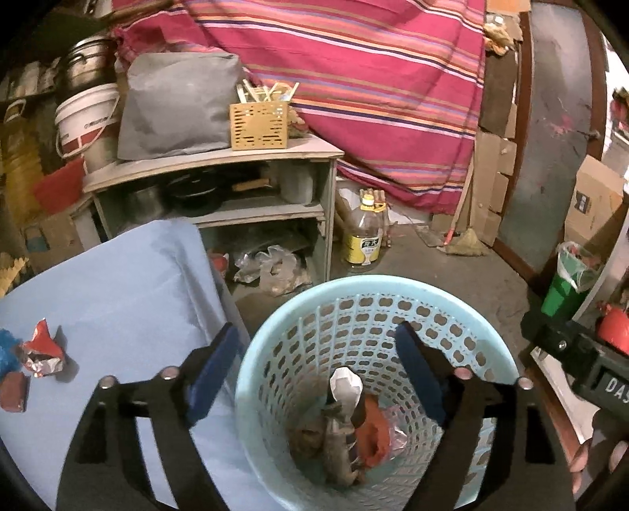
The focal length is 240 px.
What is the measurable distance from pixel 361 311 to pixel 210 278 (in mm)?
214

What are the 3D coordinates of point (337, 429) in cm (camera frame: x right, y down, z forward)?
(2.5, 19.3, 22.3)

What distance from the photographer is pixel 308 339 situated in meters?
0.255

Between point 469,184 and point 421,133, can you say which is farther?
point 469,184

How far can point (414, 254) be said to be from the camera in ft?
4.012

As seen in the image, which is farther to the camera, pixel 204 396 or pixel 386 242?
pixel 386 242

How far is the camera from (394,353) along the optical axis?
303mm

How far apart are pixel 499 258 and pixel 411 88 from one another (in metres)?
1.153

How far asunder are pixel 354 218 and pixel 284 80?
639 millimetres

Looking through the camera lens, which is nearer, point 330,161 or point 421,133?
point 330,161

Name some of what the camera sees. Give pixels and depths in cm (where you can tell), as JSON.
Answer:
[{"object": "brown wad", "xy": [309, 436]}, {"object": "red-and-silver wrapper", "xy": [41, 350]}, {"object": "blue scrap", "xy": [6, 350]}, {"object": "basket", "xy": [275, 314], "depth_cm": 20.7}, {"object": "grey crumpled pack", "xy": [338, 444], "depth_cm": 20.7}, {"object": "blue counter", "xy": [118, 295], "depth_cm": 23.4}]

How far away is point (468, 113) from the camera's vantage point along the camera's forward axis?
3.141 feet

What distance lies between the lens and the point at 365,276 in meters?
0.259

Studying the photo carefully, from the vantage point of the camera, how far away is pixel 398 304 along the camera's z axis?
0.880 feet

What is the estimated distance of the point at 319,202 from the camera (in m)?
0.755

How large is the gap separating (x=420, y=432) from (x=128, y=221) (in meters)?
0.979

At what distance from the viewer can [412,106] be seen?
888 mm

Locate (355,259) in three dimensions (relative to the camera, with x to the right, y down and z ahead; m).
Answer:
(0.177, 0.007, 1.035)
